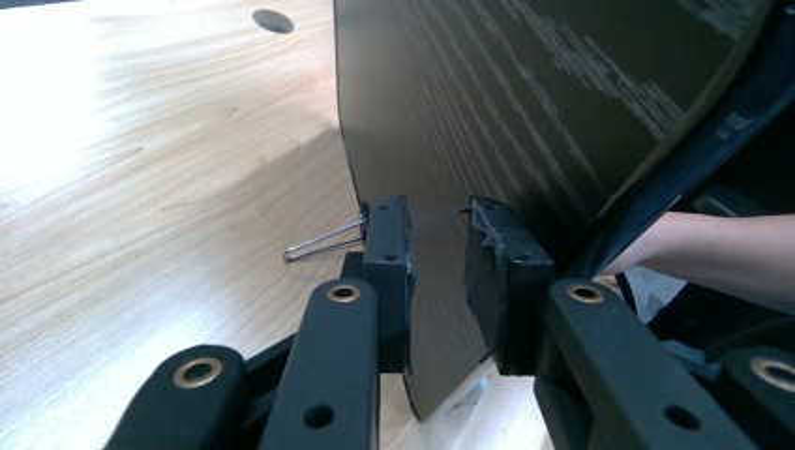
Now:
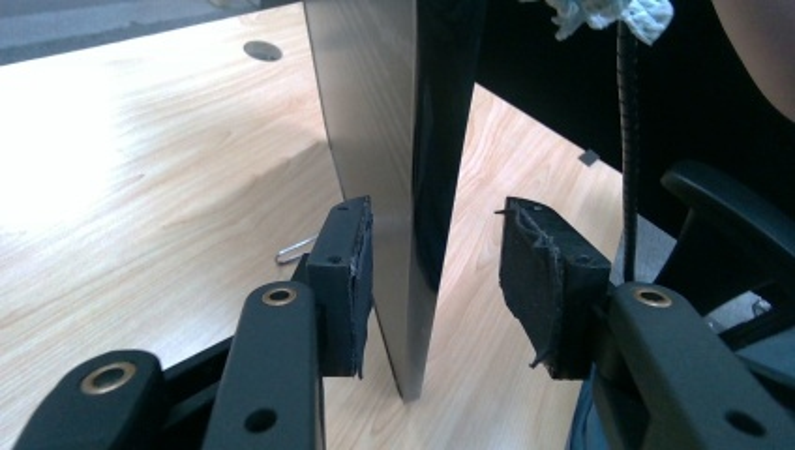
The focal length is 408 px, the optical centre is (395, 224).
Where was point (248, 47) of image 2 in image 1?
[258, 16]
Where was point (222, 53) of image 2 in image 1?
[229, 20]
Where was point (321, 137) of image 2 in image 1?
[333, 122]
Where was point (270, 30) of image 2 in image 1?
[283, 0]
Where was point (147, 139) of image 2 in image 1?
[146, 109]
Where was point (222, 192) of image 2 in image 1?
[227, 173]
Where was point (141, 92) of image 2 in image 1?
[141, 55]
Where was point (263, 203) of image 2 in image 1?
[270, 189]
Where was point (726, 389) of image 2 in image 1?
on the gripper
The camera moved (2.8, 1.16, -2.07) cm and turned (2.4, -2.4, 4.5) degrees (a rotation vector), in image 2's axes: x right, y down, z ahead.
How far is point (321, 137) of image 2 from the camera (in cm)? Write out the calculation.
In image 1: (333, 122)
Lens distortion: small
With the camera's turn undone = (333, 122) rotated by (-2.4, 2.4, -4.5) degrees = (344, 145)
Shift in x = 344 - 321 = 23 px
Pixels from centre = 344 - 395 = -51 px
Depth = (focal length * move right - pixels from centre * move ahead) / shift = (408 * 2.8 - (-51) * (-2.07)) / 23 = (1142.4 - 105.57) / 23 = 1036.83 / 23 = 45.1 cm
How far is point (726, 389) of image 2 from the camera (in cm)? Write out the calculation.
In image 1: it moves with the camera, so can't triangulate
Depth by eye: about 5.2 cm
